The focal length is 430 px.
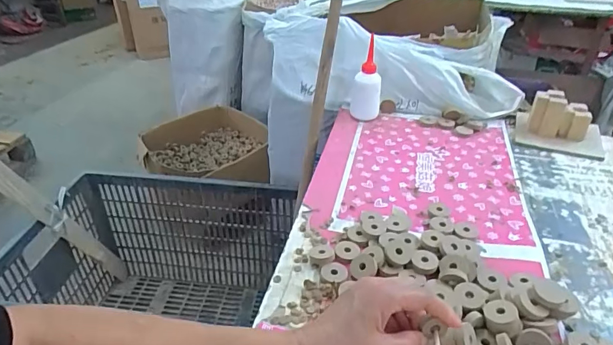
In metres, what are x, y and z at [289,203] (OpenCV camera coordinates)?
(-0.046, 0.083, 1.156)

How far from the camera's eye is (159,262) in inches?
52.47

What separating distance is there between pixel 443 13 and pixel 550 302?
0.954m

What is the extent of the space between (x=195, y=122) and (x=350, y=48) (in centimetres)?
92.5

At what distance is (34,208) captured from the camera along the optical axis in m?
1.001

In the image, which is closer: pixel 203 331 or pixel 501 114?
pixel 203 331

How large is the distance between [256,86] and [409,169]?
1.156m

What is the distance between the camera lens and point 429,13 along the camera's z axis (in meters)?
1.229

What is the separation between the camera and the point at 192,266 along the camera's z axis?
4.365 feet

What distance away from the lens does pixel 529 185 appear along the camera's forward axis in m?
0.739

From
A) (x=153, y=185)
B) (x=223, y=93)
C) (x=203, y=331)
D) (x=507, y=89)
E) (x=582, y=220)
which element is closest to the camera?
(x=203, y=331)

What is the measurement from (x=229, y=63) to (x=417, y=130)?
1.075 m

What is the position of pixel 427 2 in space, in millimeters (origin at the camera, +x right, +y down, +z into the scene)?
(339, -474, 1207)

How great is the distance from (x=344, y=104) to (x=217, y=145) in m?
0.857

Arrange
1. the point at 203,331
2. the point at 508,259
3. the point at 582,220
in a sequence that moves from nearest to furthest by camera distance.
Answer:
the point at 203,331, the point at 508,259, the point at 582,220

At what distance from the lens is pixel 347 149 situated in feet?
2.669

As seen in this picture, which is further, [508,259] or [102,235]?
[102,235]

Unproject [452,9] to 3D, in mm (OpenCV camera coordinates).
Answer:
(407, -455, 1209)

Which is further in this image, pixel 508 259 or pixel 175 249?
pixel 175 249

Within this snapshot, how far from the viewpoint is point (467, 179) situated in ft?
2.461

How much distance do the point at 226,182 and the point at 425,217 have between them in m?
0.638

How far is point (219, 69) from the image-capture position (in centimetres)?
176.3

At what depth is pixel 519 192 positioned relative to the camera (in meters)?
0.719
